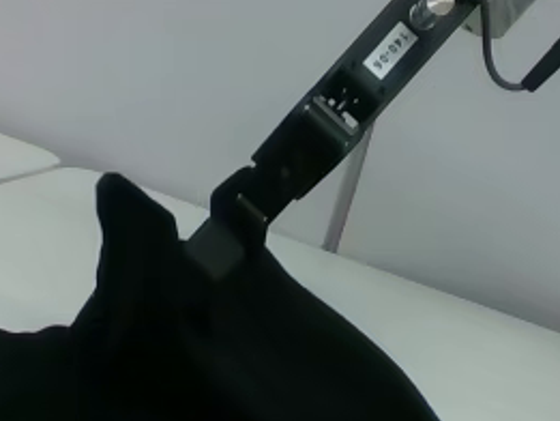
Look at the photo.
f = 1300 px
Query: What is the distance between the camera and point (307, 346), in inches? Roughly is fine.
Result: I'd say 22 in.
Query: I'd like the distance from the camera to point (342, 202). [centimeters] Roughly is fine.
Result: I'd estimate 91 cm.
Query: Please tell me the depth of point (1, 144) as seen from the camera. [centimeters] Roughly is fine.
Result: It's about 94 cm away.
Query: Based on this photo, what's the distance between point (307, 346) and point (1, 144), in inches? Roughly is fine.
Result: approx 18 in
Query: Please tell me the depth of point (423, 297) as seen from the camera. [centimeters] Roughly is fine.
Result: It's 87 cm away.
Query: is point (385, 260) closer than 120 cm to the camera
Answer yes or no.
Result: yes
